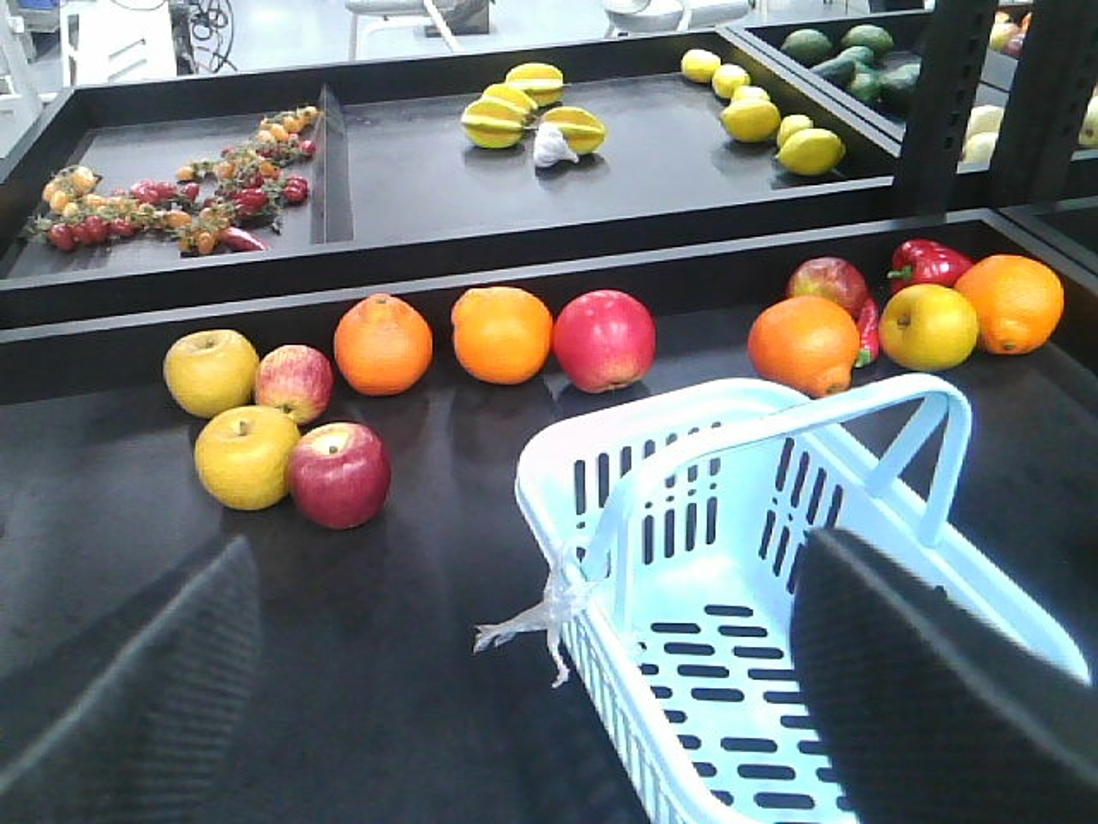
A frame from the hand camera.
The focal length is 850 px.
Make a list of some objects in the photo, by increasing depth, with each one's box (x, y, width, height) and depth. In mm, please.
- light blue plastic basket: [516, 374, 573, 450], 592 mm
- red apple: [287, 422, 104, 107], 630 mm
- yellow apple: [194, 405, 106, 105], 651 mm
- orange fruit: [748, 295, 112, 103], 731 mm
- red apple: [254, 345, 81, 79], 741 mm
- yellow apple: [163, 330, 96, 89], 745 mm
- red apple: [552, 290, 103, 103], 746 mm
- yellow apple: [878, 283, 102, 88], 757 mm
- orange fruit: [335, 294, 97, 103], 762 mm
- orange fruit: [451, 287, 103, 98], 766 mm
- orange fruit: [954, 254, 110, 101], 773 mm
- red apple: [786, 256, 84, 62], 822 mm
- red chili pepper: [854, 297, 26, 70], 823 mm
- red chili pepper: [887, 239, 87, 55], 854 mm
- red chili pepper: [220, 227, 48, 24], 1042 mm
- yellow lemon: [777, 127, 69, 50], 1155 mm
- garlic bulb: [534, 122, 46, 46], 1220 mm
- yellow lemon: [721, 98, 60, 44], 1255 mm
- green avocado: [781, 29, 53, 38], 1514 mm
- green avocado: [841, 24, 53, 34], 1524 mm

